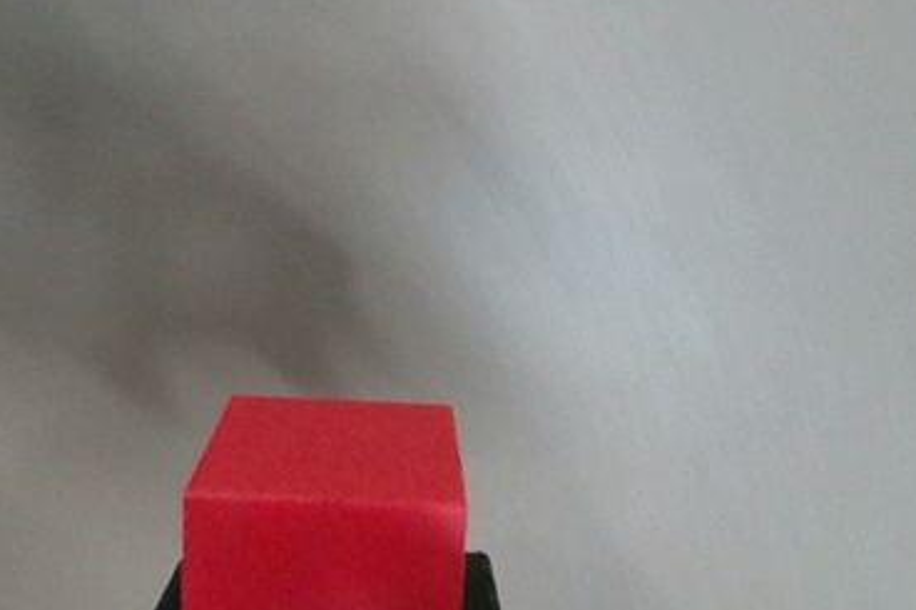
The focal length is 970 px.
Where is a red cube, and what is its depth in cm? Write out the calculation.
Position in the image: (327, 506)
Edge pixels: (184, 566), (461, 577)
Apparent size = √((461 - 184)² + (577 - 566)²) = 277 px
True size ≈ 3.4 cm
Distance = focal length × true size / apparent size = 970 × 3.4 / 277 = 11.9 cm
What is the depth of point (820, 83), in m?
0.22
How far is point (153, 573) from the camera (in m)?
0.24
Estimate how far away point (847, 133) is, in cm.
21.9
